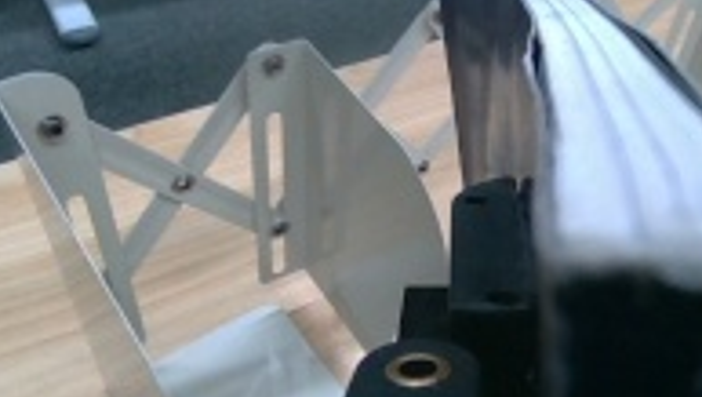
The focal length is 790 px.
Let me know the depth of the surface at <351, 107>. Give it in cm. approx. 28.1 cm
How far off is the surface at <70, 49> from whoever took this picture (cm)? approx. 155.7 cm
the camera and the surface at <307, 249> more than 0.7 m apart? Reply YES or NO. NO
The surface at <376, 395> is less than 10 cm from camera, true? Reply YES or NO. YES
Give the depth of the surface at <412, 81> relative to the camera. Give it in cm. approx. 52.3 cm
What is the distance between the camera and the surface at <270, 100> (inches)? approx. 12.2 in
